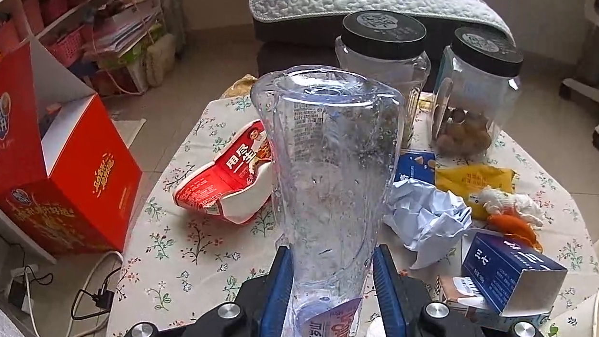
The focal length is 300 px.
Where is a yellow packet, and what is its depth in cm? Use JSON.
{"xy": [465, 180], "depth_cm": 33.4}
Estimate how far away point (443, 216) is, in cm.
24.1
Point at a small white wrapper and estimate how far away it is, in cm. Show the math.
Position in the image: (412, 202)
Edges: (405, 177), (448, 251)
Size in pixels = √((448 − 405)² + (251 − 177)²) = 86 px
Actual size ≈ 8.1 cm
Depth = focal length × actual size ÷ size in pixels = 300 × 8.1 ÷ 86 = 28.3 cm
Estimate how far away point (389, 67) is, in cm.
27.7
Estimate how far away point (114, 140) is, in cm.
56.3
